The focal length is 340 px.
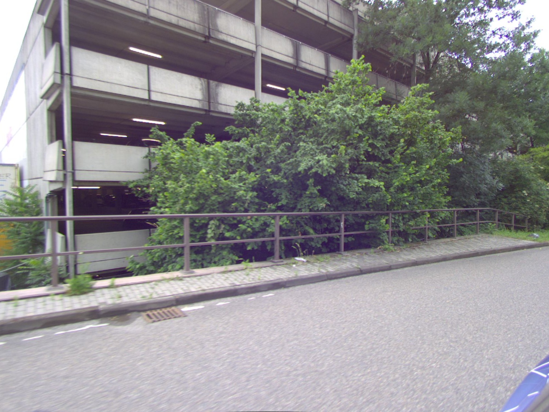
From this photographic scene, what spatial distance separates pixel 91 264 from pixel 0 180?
37.5ft

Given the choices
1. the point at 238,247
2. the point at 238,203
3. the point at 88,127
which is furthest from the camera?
the point at 88,127

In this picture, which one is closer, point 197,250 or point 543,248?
point 197,250

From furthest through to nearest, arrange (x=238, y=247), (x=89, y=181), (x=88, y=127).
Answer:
1. (x=88, y=127)
2. (x=89, y=181)
3. (x=238, y=247)

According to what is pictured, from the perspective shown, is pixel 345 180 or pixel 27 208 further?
pixel 27 208

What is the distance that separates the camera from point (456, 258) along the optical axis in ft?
29.9

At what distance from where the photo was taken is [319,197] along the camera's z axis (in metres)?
9.12

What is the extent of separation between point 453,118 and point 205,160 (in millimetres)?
11204

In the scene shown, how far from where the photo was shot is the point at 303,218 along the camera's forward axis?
8032 millimetres

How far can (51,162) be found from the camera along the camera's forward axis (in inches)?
434

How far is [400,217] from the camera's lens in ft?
32.4

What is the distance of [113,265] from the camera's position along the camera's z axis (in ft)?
37.7

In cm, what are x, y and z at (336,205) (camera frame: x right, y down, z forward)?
(171, -1, 940)

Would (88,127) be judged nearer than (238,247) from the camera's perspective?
No

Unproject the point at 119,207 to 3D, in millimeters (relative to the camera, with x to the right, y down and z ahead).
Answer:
(-14001, 88, 30542)

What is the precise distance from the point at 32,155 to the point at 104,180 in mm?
6889

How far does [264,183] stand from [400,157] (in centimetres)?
387

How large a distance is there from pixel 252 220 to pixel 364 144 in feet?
12.2

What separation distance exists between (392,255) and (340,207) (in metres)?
1.78

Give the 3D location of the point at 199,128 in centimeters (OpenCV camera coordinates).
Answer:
(-415, -413, 1877)

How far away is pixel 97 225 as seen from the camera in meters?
20.9

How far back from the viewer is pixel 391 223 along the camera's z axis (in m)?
9.59

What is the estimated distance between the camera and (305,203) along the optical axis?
8002mm
